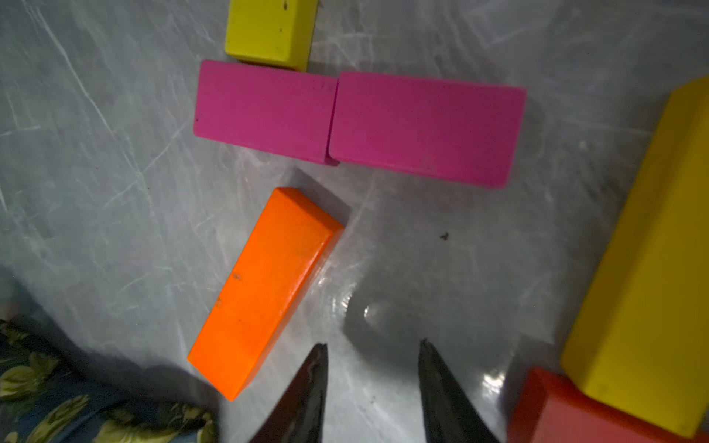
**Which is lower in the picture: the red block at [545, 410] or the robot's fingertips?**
The red block at [545, 410].

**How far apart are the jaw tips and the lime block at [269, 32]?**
12.0 cm.

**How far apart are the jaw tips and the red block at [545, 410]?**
6.0 cm.

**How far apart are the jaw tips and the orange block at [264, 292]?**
4.6 cm.

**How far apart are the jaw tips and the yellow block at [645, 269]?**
9.1 cm.

